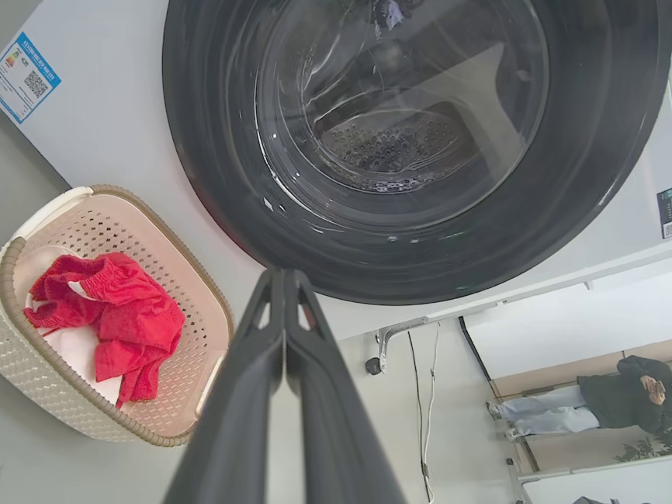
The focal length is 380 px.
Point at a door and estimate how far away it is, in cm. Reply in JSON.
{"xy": [607, 140], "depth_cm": 32.0}
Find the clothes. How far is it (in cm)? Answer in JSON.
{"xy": [117, 322], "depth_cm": 42.3}
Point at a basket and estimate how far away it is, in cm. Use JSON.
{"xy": [16, 356], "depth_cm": 33.9}
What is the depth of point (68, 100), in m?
0.458
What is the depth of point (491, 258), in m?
0.425
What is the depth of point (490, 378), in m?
3.624
